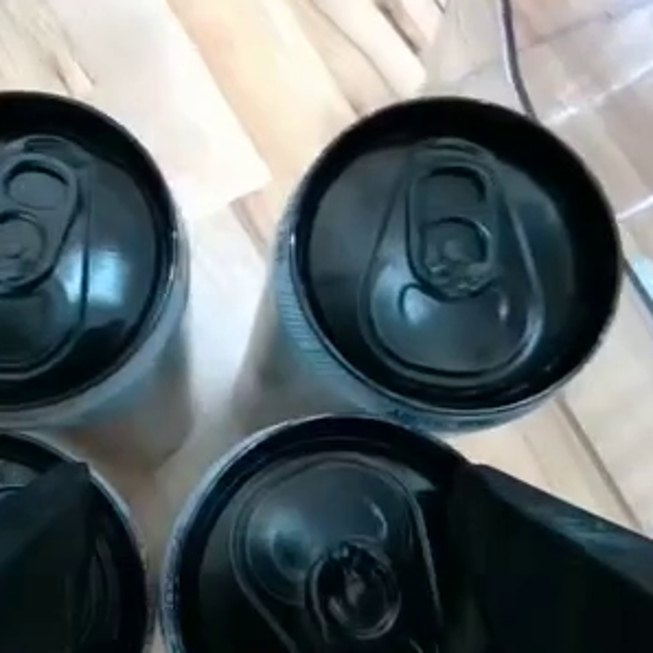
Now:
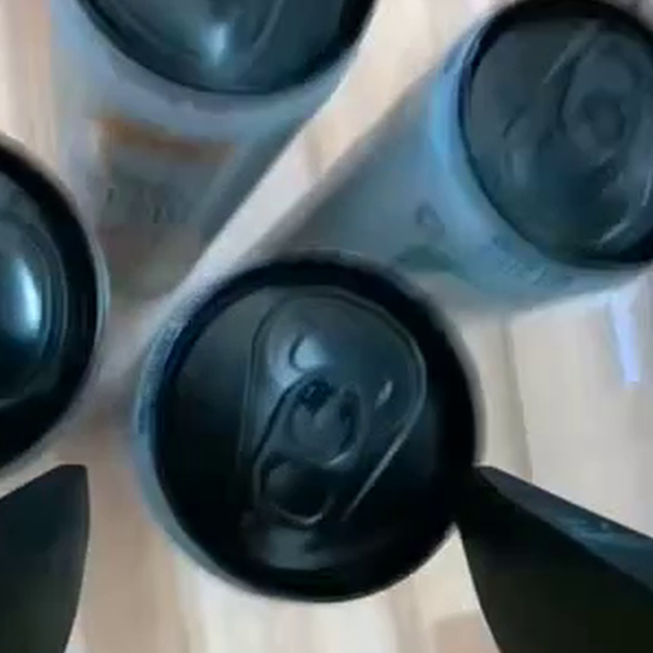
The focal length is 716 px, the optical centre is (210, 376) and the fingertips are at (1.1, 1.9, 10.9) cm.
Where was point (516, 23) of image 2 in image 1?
[337, 170]
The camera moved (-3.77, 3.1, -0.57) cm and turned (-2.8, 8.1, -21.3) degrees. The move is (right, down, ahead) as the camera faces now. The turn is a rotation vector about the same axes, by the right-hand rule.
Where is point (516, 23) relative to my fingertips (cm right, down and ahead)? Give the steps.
Same point in image 1: (337, 170)
Lens distortion: small
Corrected for the turn = (337, 170) rotated by (2.8, -8.1, 21.3) degrees = (309, 179)
Shift in x = 309 - 516 = -207 px
Pixels from centre = 309 - 210 = 99 px
Depth = (focal length * move right - pixels from centre * move ahead) / shift = (716 * (-3.77) - 99 * (-0.57)) / (-207) = (-2699.32 - (-56.43)) / (-207) = -2642.89 / (-207) = 12.8 cm
Right of the camera = (x - centre x) * depth / focal length = (516 - 210) * 12.8 / 716 = 5.5 cm
Down from the camera = (y - centre y) * depth / focal length = (23 - 376) * 12.8 / 716 = -6.3 cm
From the fingertips = (right, down, depth) - fingertips = (5.5, -6.3, 12.8) - (1.1, 1.9, 10.9) = (4.4, -8.2, 1.9) cm
Between the fingers? no
